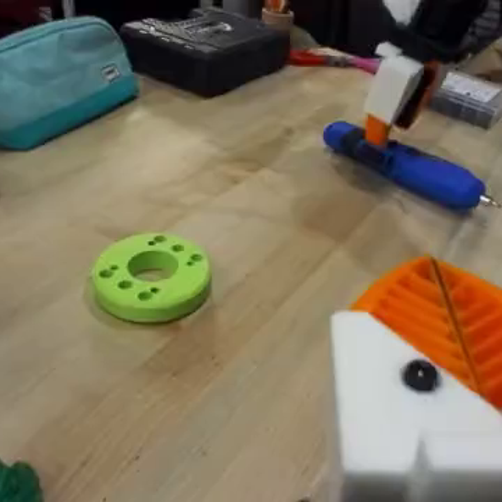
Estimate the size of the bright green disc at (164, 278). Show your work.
Real span ≈ 8.4 cm
Edges: (92, 278), (209, 278)
Span in pixels = 209 − 92 = 117 px
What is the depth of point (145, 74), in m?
0.74
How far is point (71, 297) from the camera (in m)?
0.38
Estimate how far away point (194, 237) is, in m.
0.46
